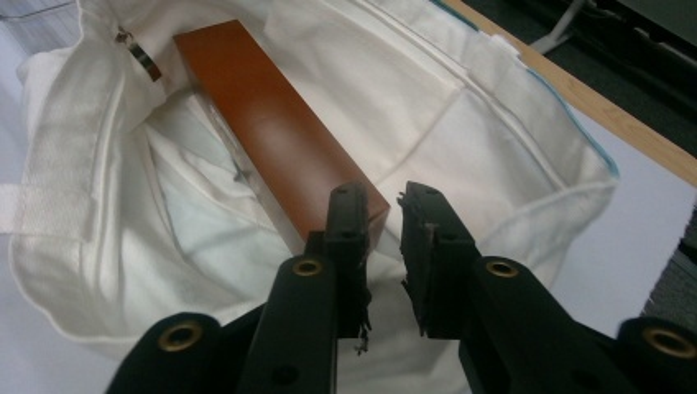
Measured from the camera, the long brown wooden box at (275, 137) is 8.1 inches away.
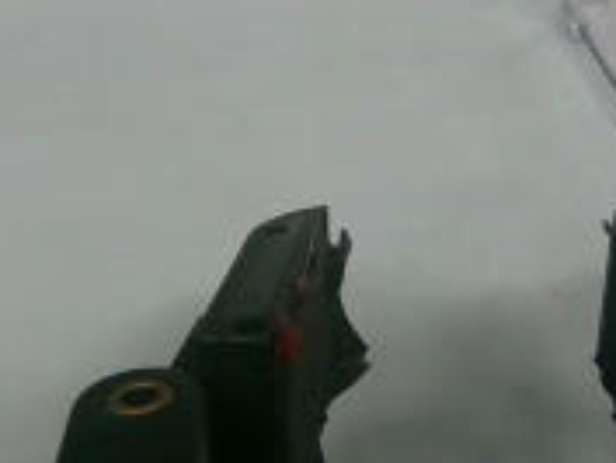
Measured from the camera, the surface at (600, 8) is 7.0 inches away.
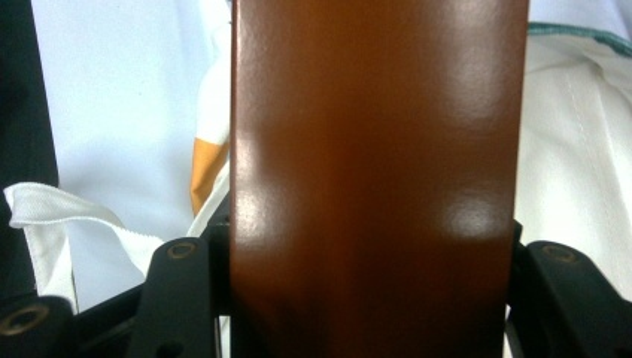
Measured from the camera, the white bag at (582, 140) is 6.5 inches away.
